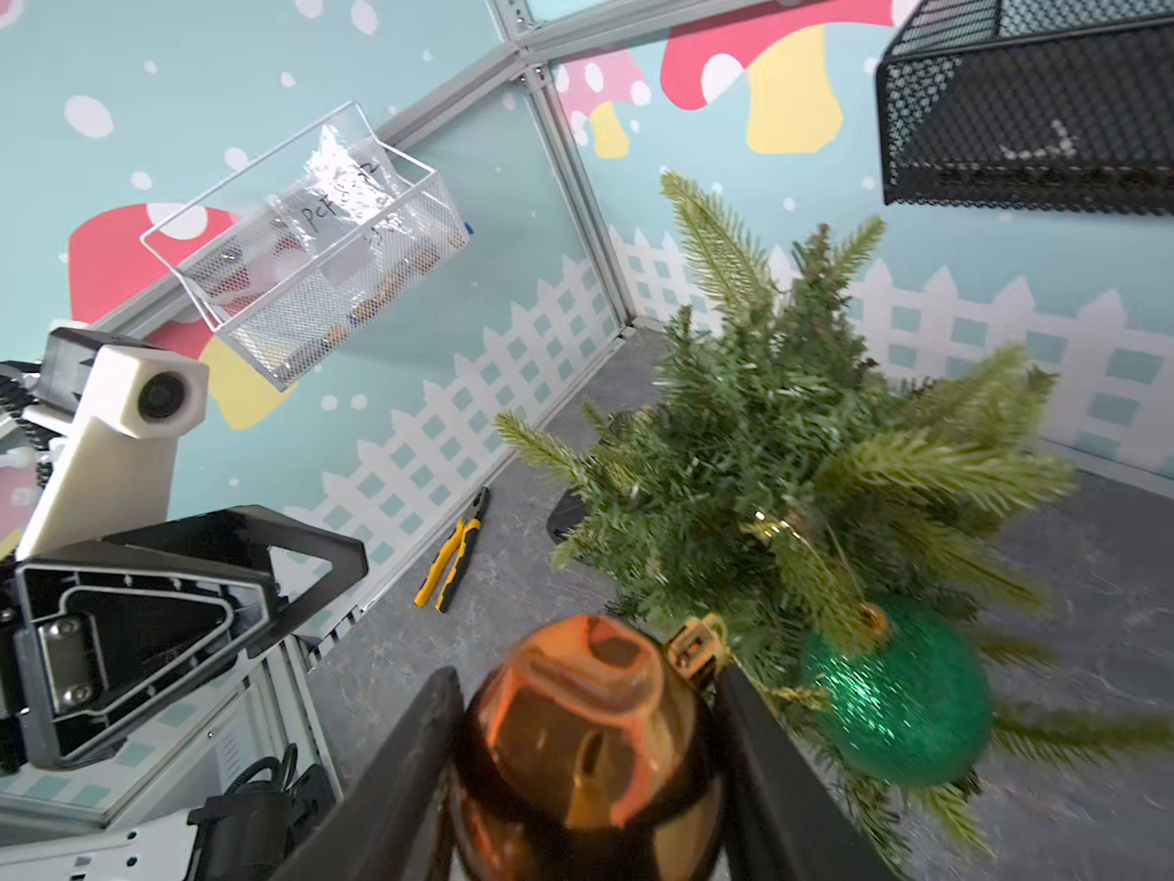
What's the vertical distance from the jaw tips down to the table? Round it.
Approximately 41 centimeters

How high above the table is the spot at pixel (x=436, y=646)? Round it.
Approximately 0 centimeters

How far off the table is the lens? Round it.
Approximately 51 centimeters

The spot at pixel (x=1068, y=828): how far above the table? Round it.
Approximately 0 centimeters

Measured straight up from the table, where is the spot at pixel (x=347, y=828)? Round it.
Approximately 45 centimeters

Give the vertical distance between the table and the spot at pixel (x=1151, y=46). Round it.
Approximately 39 centimeters

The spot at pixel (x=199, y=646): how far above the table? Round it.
Approximately 39 centimeters

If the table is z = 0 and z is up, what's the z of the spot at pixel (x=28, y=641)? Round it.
Approximately 42 centimeters

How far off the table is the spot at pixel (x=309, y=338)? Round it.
Approximately 33 centimeters

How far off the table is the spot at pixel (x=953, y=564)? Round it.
Approximately 29 centimeters

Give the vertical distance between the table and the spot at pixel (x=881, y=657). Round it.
Approximately 32 centimeters

